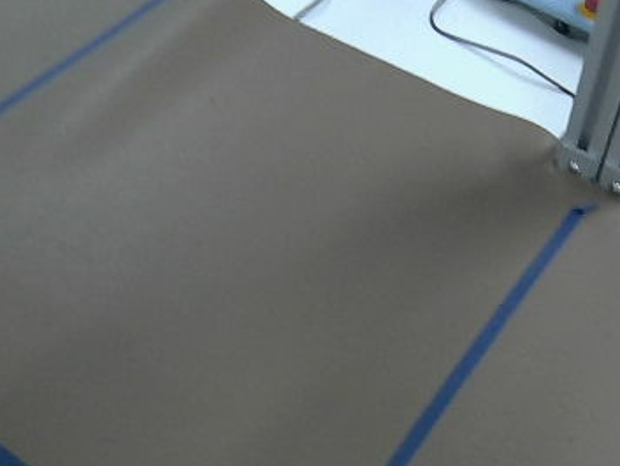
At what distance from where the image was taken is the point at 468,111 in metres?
0.615

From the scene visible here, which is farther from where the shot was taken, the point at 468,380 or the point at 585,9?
the point at 585,9

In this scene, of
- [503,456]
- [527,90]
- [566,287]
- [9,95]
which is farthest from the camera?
[527,90]

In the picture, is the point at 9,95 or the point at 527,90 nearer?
the point at 9,95

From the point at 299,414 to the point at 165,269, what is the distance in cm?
13.7

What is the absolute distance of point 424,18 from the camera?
873mm

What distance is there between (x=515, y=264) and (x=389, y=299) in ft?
0.289

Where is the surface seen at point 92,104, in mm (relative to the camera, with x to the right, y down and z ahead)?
(-160, -94, 638)

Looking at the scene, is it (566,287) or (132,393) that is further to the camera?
(566,287)

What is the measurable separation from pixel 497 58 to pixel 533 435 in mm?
488

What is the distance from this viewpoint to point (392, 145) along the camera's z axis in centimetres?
59.7

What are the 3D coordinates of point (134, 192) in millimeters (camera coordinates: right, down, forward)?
(-119, -27, 577)

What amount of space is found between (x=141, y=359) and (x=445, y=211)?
0.220 meters

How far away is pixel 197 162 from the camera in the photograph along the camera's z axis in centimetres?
59.3

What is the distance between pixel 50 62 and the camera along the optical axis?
67.3cm

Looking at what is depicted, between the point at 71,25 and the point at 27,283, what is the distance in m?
0.264

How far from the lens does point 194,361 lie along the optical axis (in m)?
0.485

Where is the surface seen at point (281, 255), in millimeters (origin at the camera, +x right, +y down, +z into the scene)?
(-18, 15, 534)

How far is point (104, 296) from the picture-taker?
0.520 m

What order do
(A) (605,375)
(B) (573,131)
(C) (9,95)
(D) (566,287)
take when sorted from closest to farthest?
(A) (605,375), (D) (566,287), (B) (573,131), (C) (9,95)

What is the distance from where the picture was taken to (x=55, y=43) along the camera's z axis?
2.260 ft

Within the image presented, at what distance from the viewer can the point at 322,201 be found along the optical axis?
22.20 inches

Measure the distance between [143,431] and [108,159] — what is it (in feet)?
0.725
